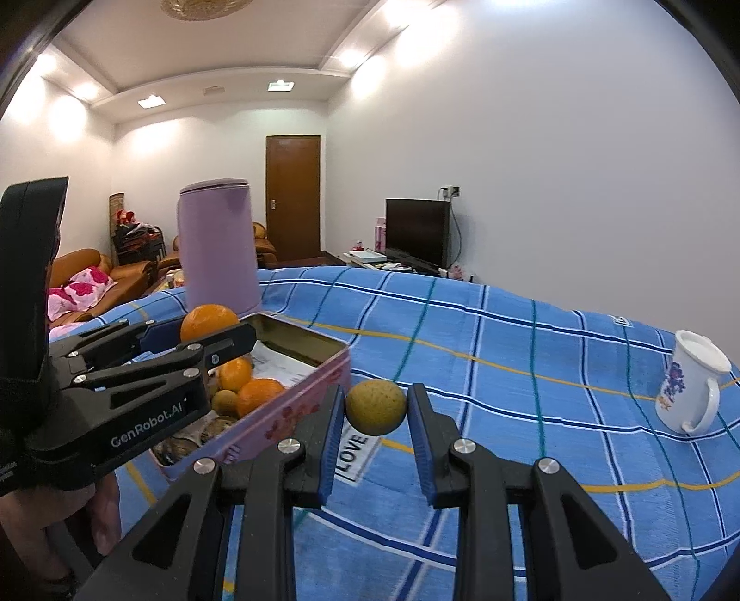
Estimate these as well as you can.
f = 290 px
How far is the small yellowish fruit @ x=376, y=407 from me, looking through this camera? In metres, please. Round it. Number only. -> 0.1
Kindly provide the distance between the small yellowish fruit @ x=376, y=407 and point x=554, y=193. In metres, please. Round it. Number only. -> 1.5
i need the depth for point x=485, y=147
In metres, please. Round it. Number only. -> 1.4
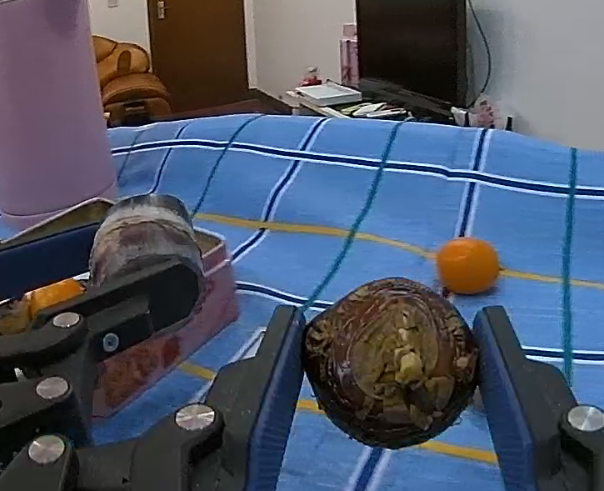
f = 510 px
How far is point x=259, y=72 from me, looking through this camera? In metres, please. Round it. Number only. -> 4.3
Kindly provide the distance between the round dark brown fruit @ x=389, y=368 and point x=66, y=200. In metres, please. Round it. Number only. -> 0.4
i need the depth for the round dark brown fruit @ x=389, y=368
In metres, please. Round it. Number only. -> 0.1
